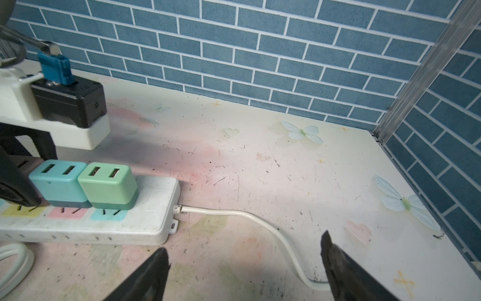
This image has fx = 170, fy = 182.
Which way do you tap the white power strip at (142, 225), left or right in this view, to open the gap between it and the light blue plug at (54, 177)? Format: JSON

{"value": "right"}

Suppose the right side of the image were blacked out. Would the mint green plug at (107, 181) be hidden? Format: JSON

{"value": "no"}

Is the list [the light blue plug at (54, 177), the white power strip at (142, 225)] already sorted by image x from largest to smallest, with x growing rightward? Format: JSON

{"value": "no"}

